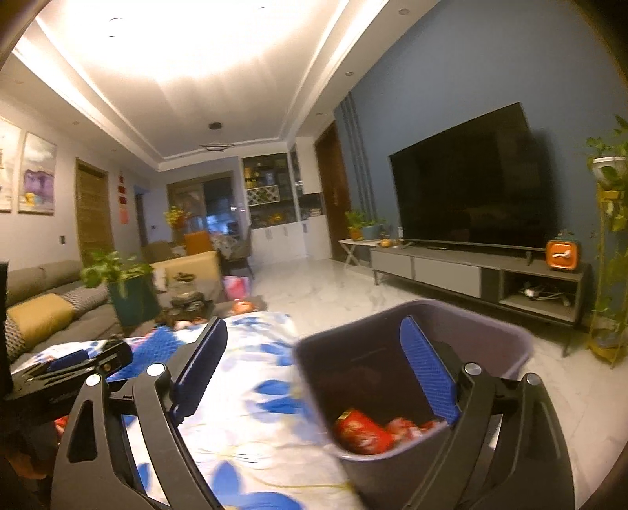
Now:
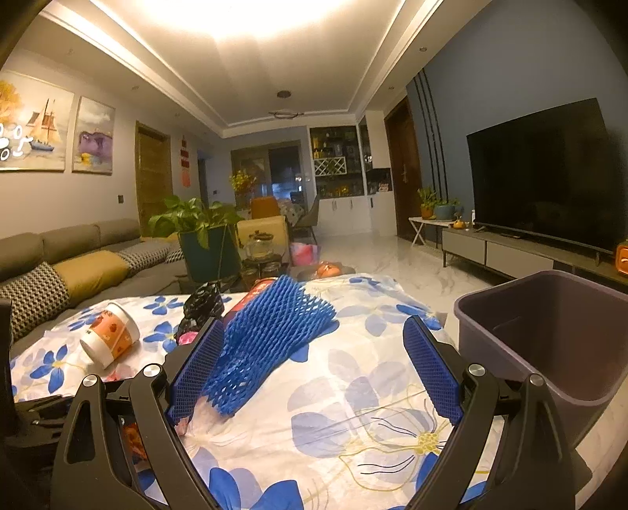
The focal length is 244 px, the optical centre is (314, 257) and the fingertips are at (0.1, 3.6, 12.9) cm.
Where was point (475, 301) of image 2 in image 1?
[320, 340]
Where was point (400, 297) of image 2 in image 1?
[273, 335]
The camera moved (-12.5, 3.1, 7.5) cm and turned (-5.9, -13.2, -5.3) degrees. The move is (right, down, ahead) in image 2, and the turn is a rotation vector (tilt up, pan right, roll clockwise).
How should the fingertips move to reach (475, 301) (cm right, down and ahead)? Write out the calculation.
In image 1: (320, 340)
Lens distortion: too large to triangulate
Estimated depth: about 24.9 cm
Right of the camera: about 19.9 cm
Down from the camera: about 5.4 cm
From the fingertips = (right, down, depth) - fingertips = (19.9, 5.4, 24.9) - (0.1, 3.6, 12.9) = (19.8, 1.8, 12.0) cm
Between the fingers? no
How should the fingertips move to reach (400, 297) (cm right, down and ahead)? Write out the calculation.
In image 1: (273, 335)
Lens distortion: too large to triangulate
Estimated depth: about 35.5 cm
Right of the camera: about 13.3 cm
Down from the camera: about 6.1 cm
From the fingertips = (right, down, depth) - fingertips = (13.3, 6.1, 35.5) - (0.1, 3.6, 12.9) = (13.2, 2.5, 22.6) cm
Between the fingers? no
